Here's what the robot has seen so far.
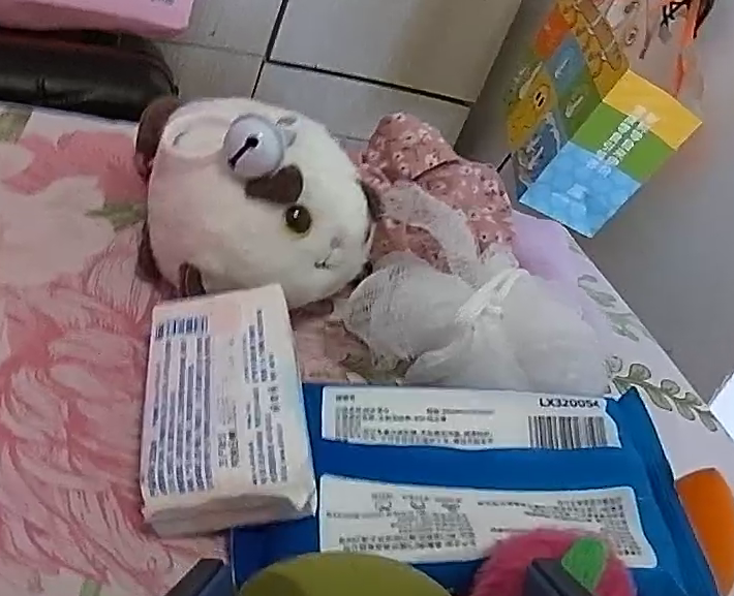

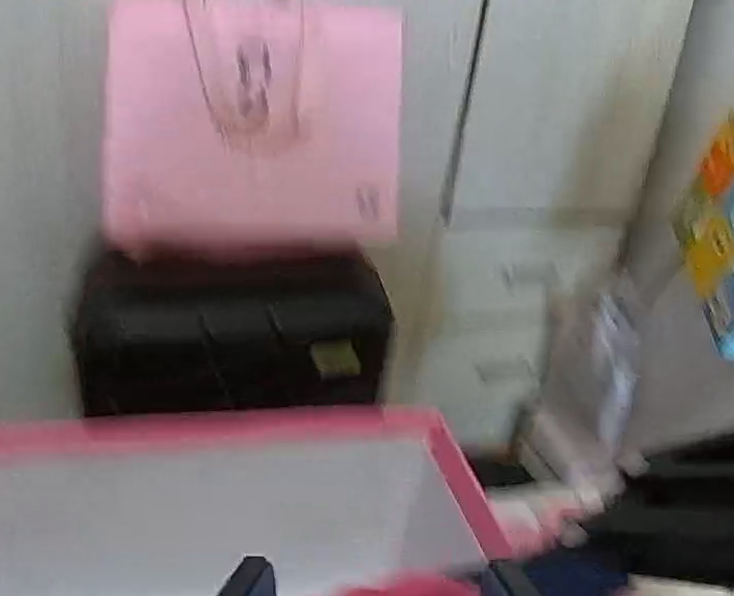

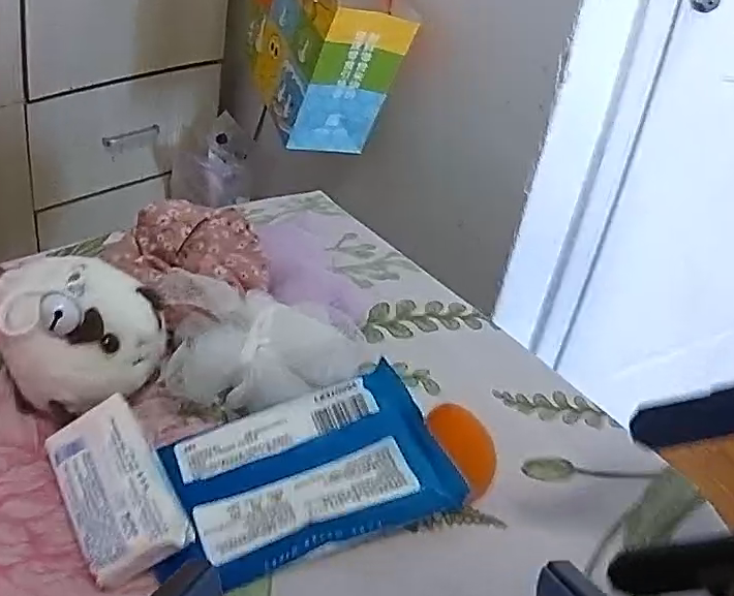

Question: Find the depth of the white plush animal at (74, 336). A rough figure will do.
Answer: 13in

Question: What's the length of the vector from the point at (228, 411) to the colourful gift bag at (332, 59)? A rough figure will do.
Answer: 23in

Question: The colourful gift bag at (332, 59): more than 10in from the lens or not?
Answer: Yes

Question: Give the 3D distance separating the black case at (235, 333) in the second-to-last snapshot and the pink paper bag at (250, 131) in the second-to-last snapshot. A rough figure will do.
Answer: 8in

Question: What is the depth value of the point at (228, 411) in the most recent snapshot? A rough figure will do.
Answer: 14in

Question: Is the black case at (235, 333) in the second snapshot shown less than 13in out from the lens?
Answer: No

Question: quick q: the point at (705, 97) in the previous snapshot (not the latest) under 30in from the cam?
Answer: No

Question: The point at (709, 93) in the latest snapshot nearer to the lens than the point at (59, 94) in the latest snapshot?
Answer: Yes

